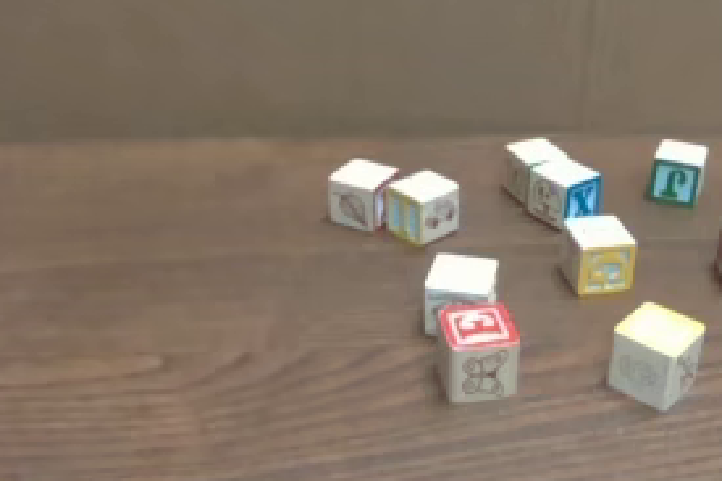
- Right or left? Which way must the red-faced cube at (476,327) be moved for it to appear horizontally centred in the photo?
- left
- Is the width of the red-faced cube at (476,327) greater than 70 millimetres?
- no
